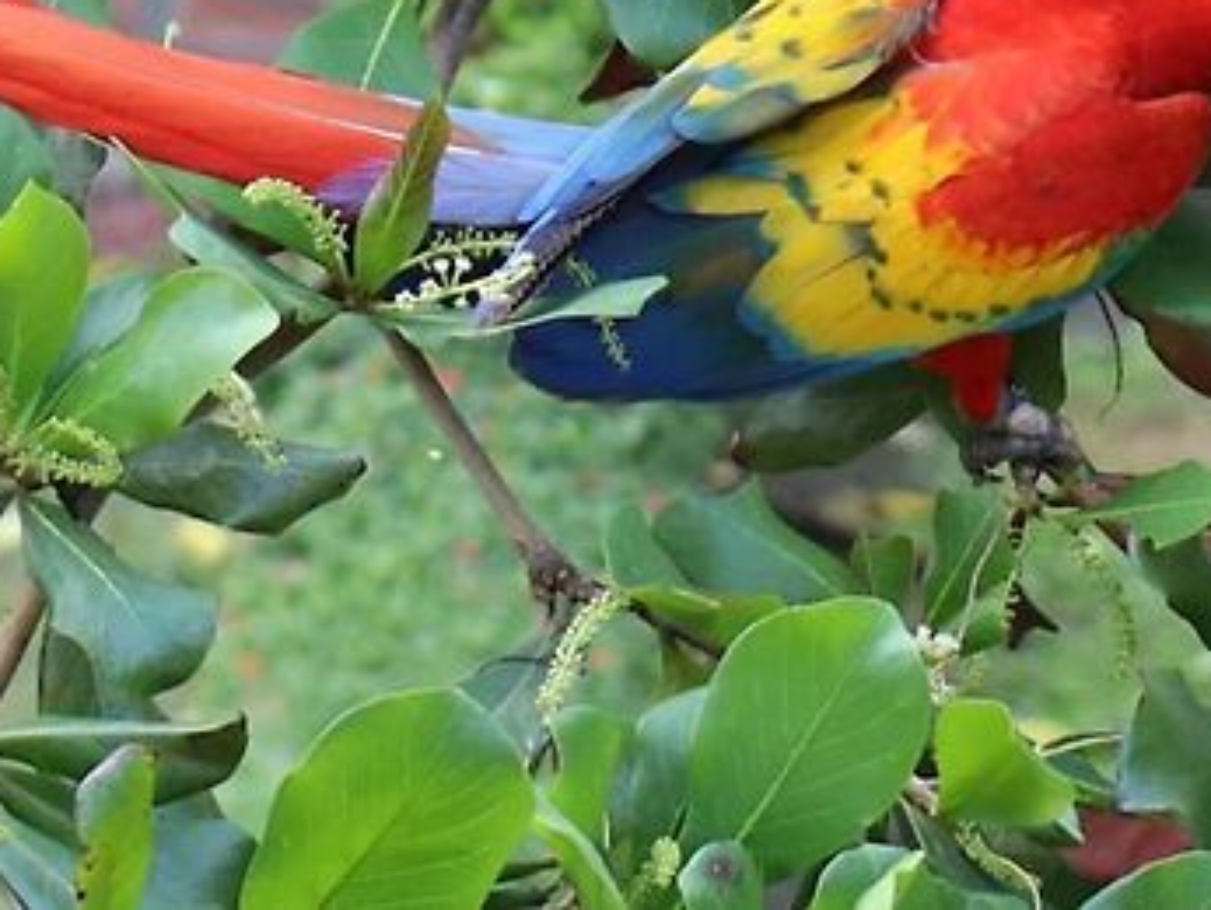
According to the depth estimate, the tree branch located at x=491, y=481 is 6.3 ft from the camera.
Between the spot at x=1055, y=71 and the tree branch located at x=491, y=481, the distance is 1.0 ft.
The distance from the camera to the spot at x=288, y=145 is 6.2 ft.
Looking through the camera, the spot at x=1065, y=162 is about 6.4 ft away.
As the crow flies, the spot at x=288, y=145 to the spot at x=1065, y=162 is 1.1 ft.
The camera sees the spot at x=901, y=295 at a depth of 6.4 ft.
